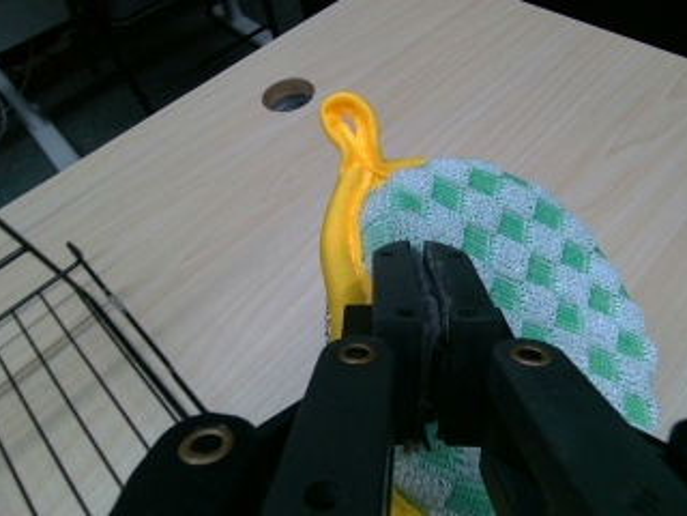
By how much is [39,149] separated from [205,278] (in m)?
1.527

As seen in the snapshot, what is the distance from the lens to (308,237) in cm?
33.8

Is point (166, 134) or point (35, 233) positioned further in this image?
point (166, 134)

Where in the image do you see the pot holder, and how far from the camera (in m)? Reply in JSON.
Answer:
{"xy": [522, 248], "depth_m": 0.139}

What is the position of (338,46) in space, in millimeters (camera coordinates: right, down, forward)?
(-5, -212, 468)

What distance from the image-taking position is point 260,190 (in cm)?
37.2

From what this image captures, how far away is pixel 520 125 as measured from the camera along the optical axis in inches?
14.40

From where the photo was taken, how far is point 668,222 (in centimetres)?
29.5

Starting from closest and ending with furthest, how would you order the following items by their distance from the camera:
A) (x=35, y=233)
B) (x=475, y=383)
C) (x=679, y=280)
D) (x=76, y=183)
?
(x=475, y=383)
(x=679, y=280)
(x=35, y=233)
(x=76, y=183)

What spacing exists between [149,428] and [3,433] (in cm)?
9.2

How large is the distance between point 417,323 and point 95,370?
0.949 feet

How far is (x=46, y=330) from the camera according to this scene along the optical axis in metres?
0.330

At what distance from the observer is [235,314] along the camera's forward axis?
312mm

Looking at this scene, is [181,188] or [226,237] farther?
[181,188]

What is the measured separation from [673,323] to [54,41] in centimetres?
219.2

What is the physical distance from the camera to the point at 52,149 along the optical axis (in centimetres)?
148.2

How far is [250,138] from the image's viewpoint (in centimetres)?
41.0

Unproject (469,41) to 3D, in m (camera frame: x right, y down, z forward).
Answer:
(0.121, -0.207, 0.438)
